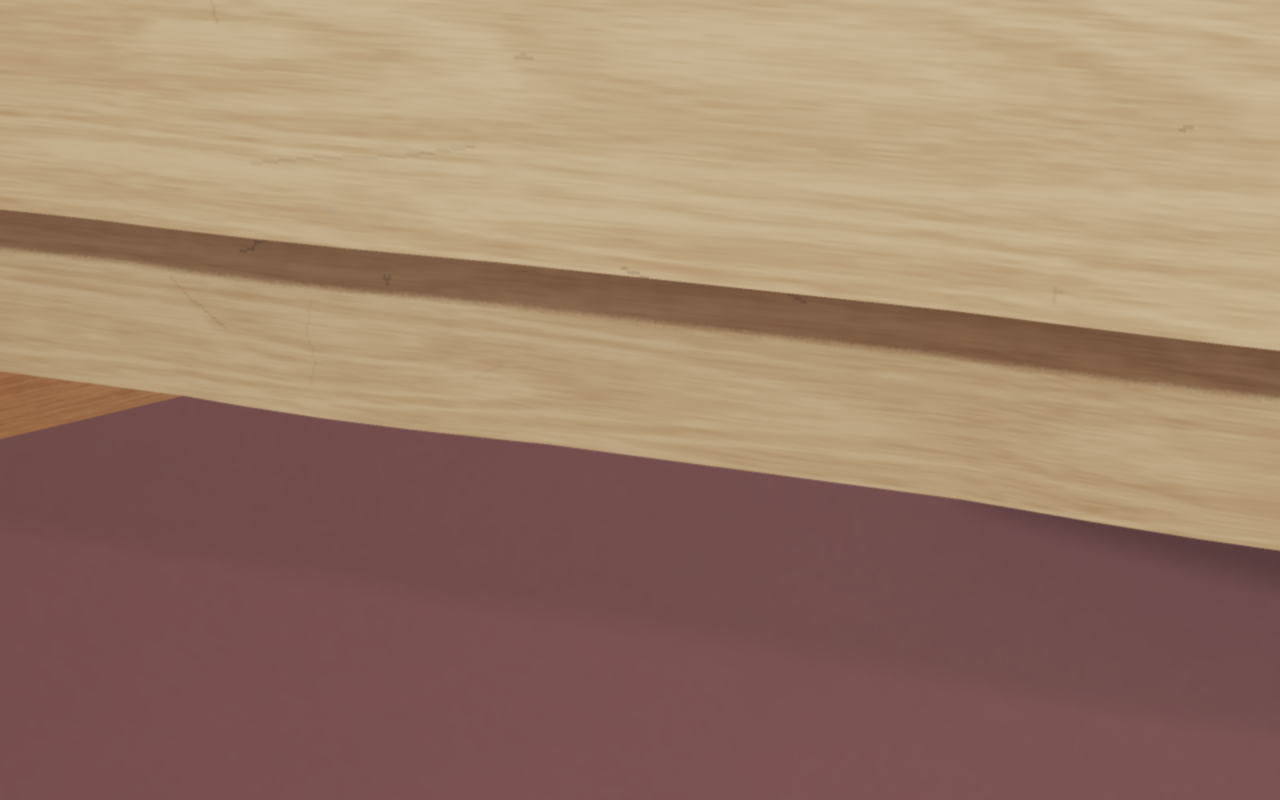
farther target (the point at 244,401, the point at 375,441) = the point at 375,441
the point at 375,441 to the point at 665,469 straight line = 4 inches
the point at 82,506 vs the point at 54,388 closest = the point at 82,506
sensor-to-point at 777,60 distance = 10 inches
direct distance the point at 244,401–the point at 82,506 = 11 inches
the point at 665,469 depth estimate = 24 inches
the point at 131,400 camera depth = 125 inches
